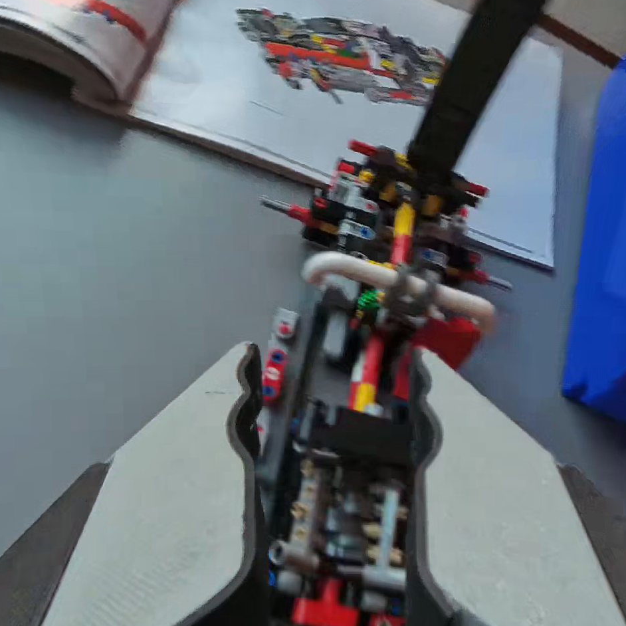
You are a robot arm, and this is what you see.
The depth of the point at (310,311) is 10 inches.
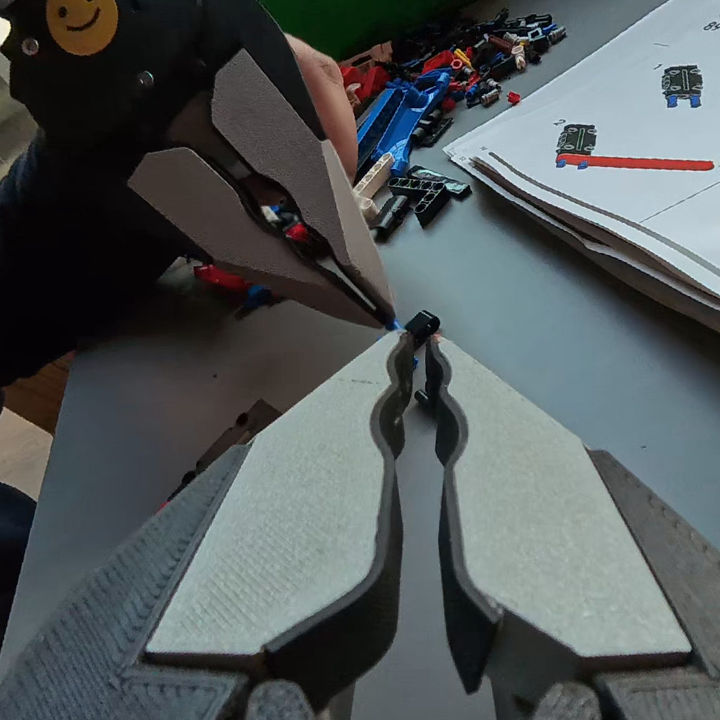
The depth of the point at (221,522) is 3 inches.
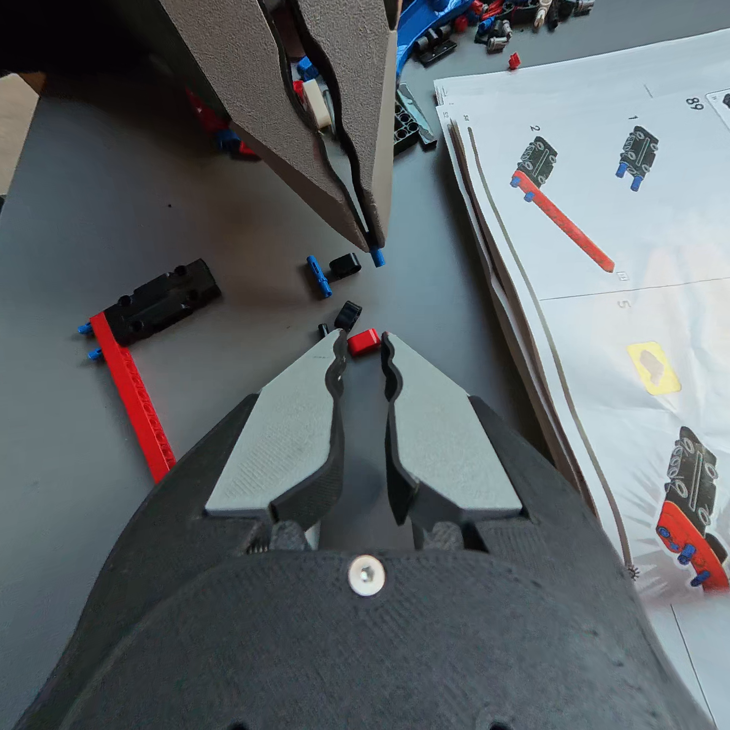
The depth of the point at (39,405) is 6 inches.
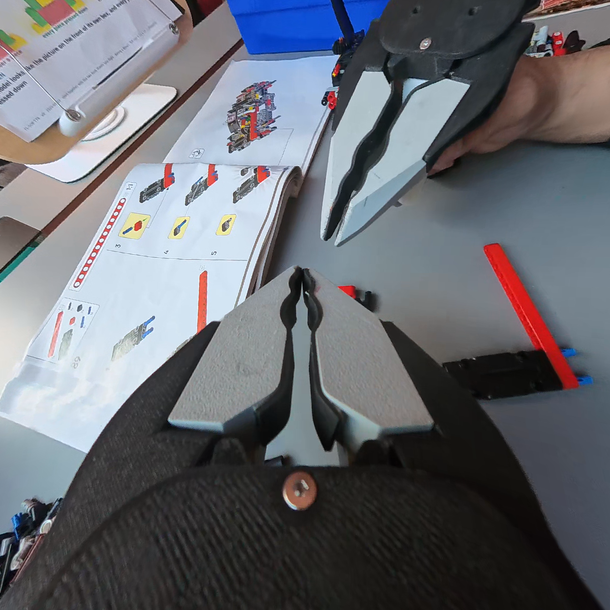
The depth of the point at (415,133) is 6 inches.
